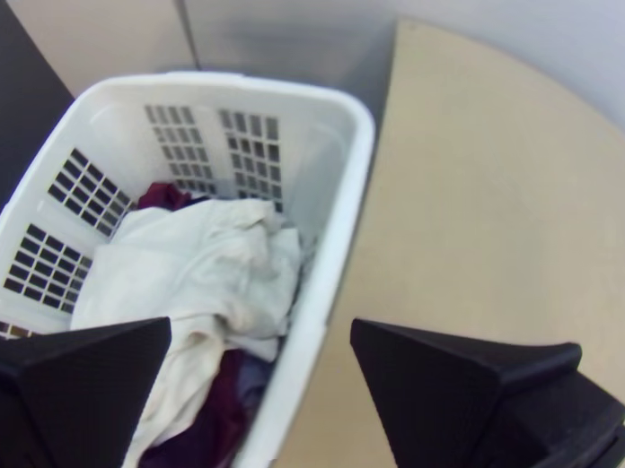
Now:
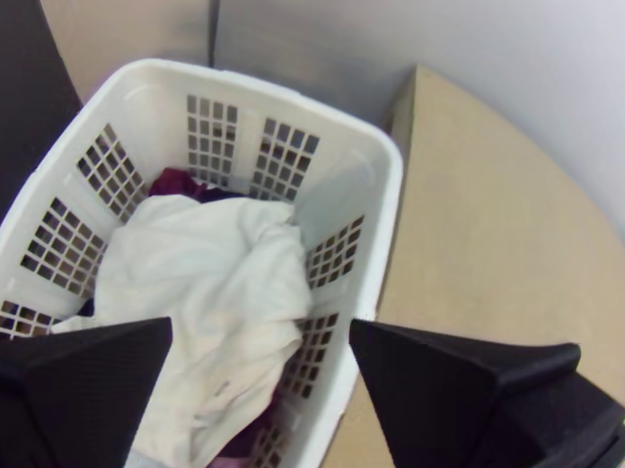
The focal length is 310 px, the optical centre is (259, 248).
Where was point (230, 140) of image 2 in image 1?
[199, 143]
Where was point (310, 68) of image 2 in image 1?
[292, 54]
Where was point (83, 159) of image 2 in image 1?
[54, 185]
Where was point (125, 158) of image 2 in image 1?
[103, 179]
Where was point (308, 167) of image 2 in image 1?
[279, 155]
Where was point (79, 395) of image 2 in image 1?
on the gripper
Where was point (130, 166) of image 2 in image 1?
[112, 186]
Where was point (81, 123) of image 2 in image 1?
[45, 152]
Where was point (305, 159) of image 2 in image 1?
[273, 147]
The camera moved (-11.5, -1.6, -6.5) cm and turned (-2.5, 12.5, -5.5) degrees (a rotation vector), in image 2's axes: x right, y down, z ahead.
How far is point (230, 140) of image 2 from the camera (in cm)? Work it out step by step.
In image 1: (199, 143)
Lens distortion: small
With the camera's turn undone = (199, 143) rotated by (2.5, -12.5, 5.5) degrees = (135, 111)
Disparity in x = 135 - 230 = -95 px
Pixels from centre = 135 - 259 = -124 px
Depth = (focal length * move right - pixels from centre * move ahead) / disparity = (310 * (-11.5) - (-124) * (-6.5)) / (-95) = (-3565 - 806) / (-95) = -4371 / (-95) = 46.0 cm
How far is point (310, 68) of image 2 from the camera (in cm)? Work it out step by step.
In image 1: (292, 54)
Lens distortion: too large to triangulate
Estimated depth ~ 55.7 cm
